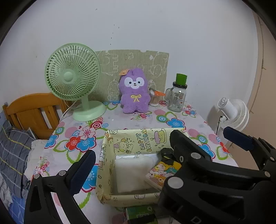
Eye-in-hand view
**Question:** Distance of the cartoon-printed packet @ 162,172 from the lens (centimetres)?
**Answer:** 19.2 centimetres

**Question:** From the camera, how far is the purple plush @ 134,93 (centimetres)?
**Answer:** 45.0 centimetres

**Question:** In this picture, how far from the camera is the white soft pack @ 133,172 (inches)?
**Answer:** 9.5 inches

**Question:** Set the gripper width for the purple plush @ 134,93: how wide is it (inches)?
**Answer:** 4.9 inches

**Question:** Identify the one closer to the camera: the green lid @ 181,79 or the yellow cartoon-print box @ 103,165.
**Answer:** the yellow cartoon-print box

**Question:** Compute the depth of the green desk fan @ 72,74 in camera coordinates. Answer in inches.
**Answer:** 10.4 inches

